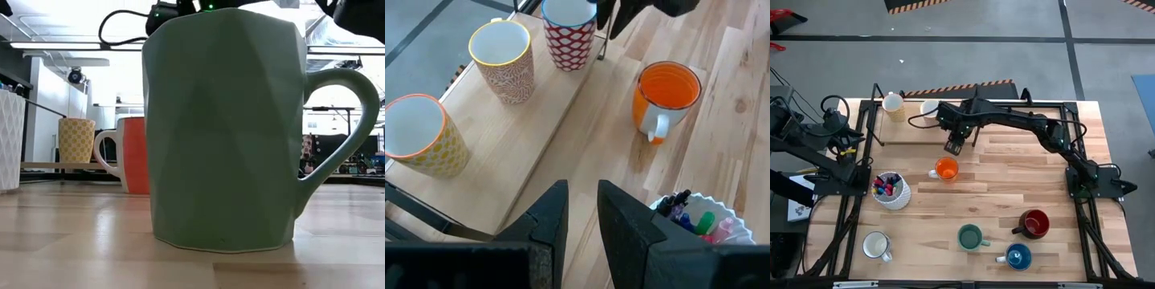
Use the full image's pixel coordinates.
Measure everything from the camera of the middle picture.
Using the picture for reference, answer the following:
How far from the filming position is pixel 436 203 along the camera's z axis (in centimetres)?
35.2

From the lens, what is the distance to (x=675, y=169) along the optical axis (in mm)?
429

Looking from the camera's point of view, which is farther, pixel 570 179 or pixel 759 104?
pixel 759 104

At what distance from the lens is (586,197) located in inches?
15.98

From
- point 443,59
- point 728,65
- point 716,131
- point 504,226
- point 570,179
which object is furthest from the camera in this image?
point 443,59

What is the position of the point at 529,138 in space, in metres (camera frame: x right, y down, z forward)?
(-0.075, -0.009, 0.402)

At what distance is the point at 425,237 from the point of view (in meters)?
0.37

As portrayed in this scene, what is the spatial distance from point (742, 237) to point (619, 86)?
322mm

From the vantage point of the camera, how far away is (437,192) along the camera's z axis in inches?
14.15

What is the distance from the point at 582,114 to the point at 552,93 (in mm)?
70

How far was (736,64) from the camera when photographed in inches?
20.81

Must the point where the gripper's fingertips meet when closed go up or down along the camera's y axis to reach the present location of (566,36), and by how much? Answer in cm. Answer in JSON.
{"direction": "up", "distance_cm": 17.7}

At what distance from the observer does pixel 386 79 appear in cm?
159.7

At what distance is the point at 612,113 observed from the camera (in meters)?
0.47

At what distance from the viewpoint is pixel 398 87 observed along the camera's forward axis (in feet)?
5.15

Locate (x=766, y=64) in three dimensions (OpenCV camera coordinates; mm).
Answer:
(370, -157, 529)

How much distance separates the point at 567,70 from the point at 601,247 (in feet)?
0.97

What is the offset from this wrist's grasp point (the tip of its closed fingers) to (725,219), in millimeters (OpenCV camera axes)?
(137, 52, 144)

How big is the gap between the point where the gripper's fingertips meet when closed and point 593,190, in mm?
306

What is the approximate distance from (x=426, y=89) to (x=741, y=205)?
1.71 meters

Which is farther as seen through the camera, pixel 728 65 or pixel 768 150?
pixel 728 65

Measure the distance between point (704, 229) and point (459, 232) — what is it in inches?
9.34

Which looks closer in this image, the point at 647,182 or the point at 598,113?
the point at 647,182

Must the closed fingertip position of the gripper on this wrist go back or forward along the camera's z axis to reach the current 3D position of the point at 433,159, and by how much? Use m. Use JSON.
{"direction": "forward", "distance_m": 0.185}

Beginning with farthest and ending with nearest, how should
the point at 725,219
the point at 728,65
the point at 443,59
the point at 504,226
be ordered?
the point at 443,59 → the point at 728,65 → the point at 504,226 → the point at 725,219

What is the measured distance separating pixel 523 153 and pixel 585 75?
17.8 centimetres

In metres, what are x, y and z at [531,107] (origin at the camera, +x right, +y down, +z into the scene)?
(-0.077, -0.061, 0.426)
